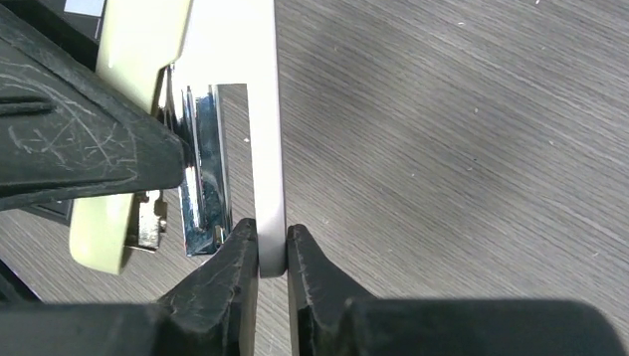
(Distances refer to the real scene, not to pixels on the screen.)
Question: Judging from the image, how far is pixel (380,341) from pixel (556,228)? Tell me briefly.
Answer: Somewhere around 0.255 metres.

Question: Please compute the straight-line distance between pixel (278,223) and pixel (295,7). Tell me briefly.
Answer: It's about 0.212 metres.

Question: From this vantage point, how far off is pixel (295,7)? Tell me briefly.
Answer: That's 0.294 metres.

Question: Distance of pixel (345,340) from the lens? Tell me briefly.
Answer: Somewhere near 0.042 metres.

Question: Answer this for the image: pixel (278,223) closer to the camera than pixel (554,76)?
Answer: yes

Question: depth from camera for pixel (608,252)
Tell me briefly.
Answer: Pixel (608,252) sits about 0.246 metres away.

